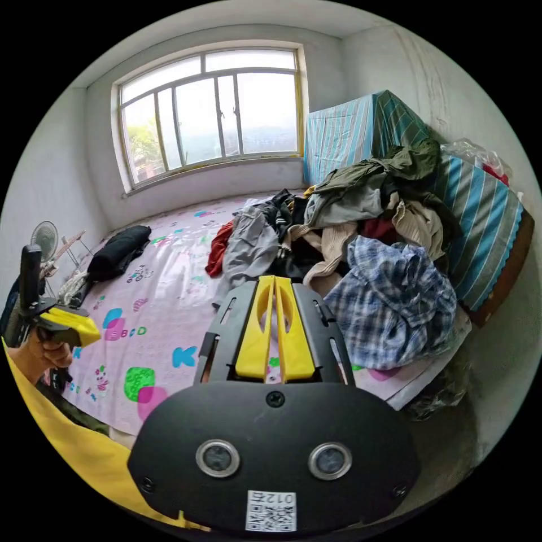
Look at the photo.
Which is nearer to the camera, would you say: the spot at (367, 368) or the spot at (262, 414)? The spot at (262, 414).
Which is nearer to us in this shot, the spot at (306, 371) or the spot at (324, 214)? The spot at (306, 371).
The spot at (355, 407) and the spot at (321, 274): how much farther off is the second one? 43.8 centimeters.
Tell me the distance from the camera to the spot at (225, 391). 4.5 centimeters.
